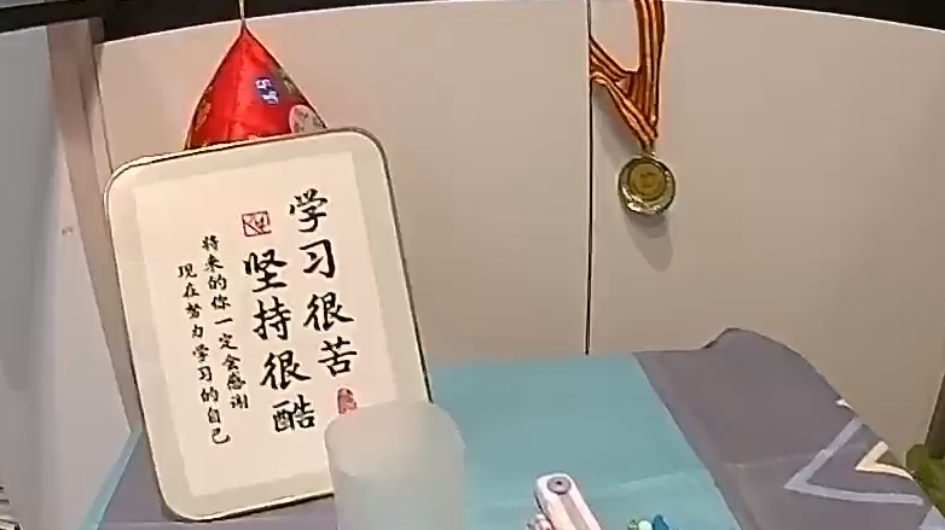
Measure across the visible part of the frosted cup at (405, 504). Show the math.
Physical size ≈ 6.6 cm
Endpoints: (336, 513), (463, 497)
Apparent size = sqrt((463 - 336)^2 + (513 - 497)^2) = 128 px
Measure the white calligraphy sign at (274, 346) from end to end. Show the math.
Physical size ≈ 24.3 cm
Endpoints: (236, 142), (303, 497)
Apparent size = sqrt((303 - 236)^2 + (497 - 142)^2) = 361 px
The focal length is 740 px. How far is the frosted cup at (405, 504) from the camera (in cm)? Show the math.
Distance from the camera = focal length * physical size / apparent size = 740 * 6.6 / 128 = 38.2 cm
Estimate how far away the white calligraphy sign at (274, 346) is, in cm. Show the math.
Distance from the camera = focal length * physical size / apparent size = 740 * 24.3 / 361 = 49.8 cm
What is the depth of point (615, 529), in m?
0.443
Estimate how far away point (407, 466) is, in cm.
36.3
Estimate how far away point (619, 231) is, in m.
0.786
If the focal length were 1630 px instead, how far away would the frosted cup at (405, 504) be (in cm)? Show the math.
Distance from the camera = focal length * physical size / apparent size = 1630 * 6.6 / 128 = 84.0 cm
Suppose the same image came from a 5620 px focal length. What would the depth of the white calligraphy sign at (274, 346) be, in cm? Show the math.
Distance from the camera = focal length * physical size / apparent size = 5620 * 24.3 / 361 = 378.3 cm
